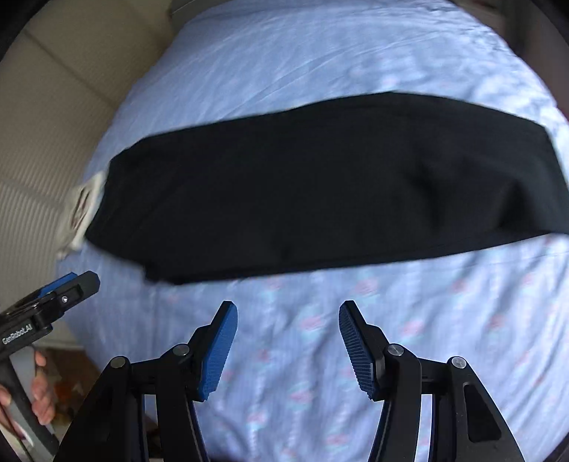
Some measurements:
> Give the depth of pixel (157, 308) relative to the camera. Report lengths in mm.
275 millimetres.
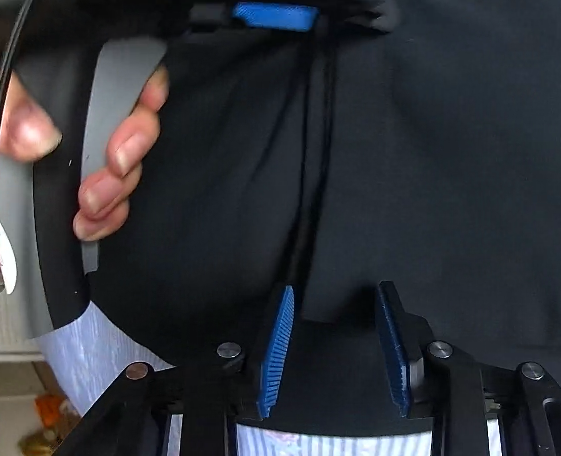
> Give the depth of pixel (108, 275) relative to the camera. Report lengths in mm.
218 millimetres.
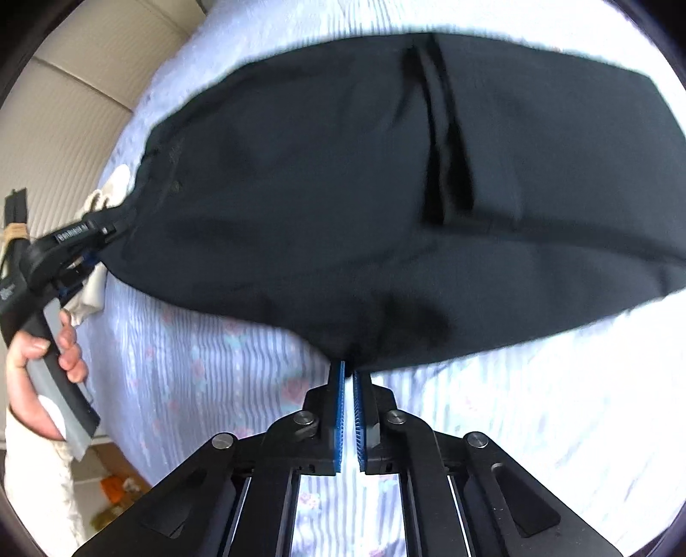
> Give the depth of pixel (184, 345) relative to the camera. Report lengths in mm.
202 millimetres.
